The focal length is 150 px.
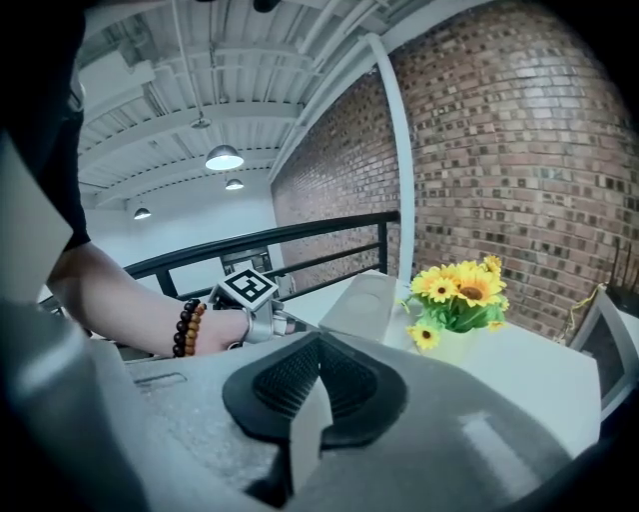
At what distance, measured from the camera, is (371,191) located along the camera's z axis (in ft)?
4.346

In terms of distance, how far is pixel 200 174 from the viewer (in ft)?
12.245

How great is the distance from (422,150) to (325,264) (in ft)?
6.933

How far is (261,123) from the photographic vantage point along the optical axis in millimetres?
2293

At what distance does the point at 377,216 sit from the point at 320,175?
143.4cm

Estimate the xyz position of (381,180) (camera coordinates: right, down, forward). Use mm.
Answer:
(537, -676, 1189)

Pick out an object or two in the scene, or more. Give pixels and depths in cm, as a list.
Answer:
- box (361, 298): 33.9 cm

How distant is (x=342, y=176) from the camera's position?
1.639m

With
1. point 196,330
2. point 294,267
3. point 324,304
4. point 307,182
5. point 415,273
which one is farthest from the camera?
point 307,182

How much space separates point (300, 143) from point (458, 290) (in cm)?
315.9

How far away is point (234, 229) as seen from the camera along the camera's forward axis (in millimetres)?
4909

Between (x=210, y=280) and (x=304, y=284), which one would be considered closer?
(x=304, y=284)

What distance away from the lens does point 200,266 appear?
4473 mm

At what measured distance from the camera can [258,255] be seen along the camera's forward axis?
6.067 metres

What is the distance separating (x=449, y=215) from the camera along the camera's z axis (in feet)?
2.537

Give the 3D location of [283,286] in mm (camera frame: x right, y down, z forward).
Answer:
(-1563, 1206, 6113)

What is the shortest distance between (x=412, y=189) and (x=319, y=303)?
3.050 ft

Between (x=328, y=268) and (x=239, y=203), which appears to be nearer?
(x=328, y=268)
